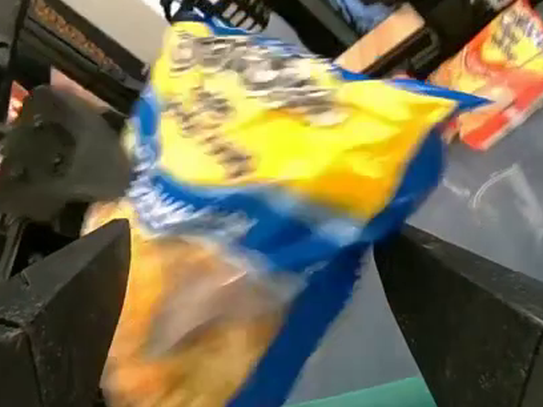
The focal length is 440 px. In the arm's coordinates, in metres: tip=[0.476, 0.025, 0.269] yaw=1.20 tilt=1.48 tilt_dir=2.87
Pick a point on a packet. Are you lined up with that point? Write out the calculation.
Packet: pixel (515, 64)
Spot straight below the gripper: below the image
Offset right in the image ≈ 0.137 m
Offset up in the image ≈ 0.272 m
Image right, in the arm's axes = (cos(yaw), sin(yaw)) = (cos(1.20), sin(1.20)) = (0.362, 0.932)
Image up, in the arm's axes = (-sin(yaw), cos(yaw)) = (-0.932, 0.362)
Move = offset right × image right + offset up × image up = 0.137 × (0.362, 0.932) + 0.272 × (-0.932, 0.362) = (-0.204, 0.226) m
Target = tip + move = (0.476, 0.025) + (-0.204, 0.226) = (0.272, 0.251) m
Distance to move = √((-0.204)² + 0.226²) = 0.304 m
Lined up (within 0.02 m)? 0.304 ≥ 0.02, so no
